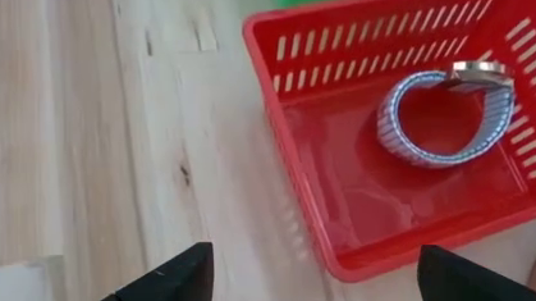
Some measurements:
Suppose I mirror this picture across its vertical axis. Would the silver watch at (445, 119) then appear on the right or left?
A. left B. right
A
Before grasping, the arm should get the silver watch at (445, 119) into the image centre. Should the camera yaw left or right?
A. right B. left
A
